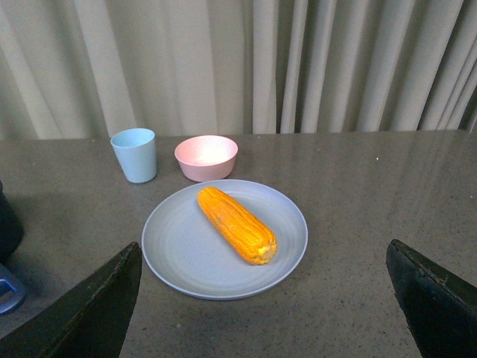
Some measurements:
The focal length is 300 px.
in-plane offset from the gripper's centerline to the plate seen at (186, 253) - Left: 79 mm / down: 213 mm
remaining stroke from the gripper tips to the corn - 202 mm
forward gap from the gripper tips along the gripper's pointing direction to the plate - 222 mm
